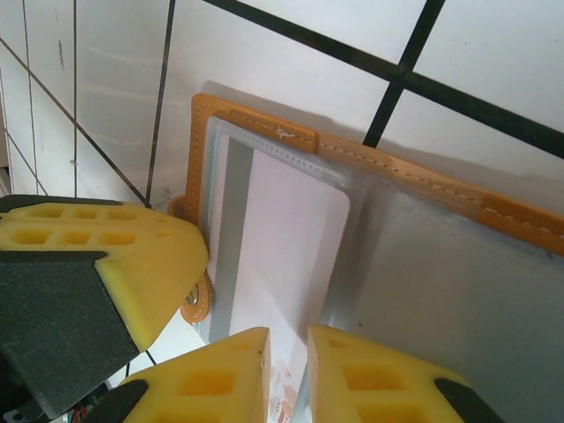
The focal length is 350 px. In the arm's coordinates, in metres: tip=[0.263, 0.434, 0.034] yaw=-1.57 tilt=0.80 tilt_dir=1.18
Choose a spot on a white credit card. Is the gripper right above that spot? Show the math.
White credit card: pixel (282, 256)
Spot straight below the gripper: (308, 332)
Offset right in the image ≈ -0.010 m
Offset up in the image ≈ 0.021 m
Image right, in the arm's axes = (cos(yaw), sin(yaw)) = (cos(-1.57), sin(-1.57)) = (0.001, -1.000)
Image up, in the arm's axes = (-sin(yaw), cos(yaw)) = (1.000, 0.001)
Move = offset right * image right + offset up * image up = -0.010 * (0.001, -1.000) + 0.021 * (1.000, 0.001) = (0.021, 0.010) m
New position = tip + move = (0.263, 0.434) + (0.021, 0.010) = (0.284, 0.444) m
Length of the move = sqrt(0.021^2 + 0.010^2) = 0.023 m
Lined up (within 0.02 m)? 0.023 >= 0.02, so no
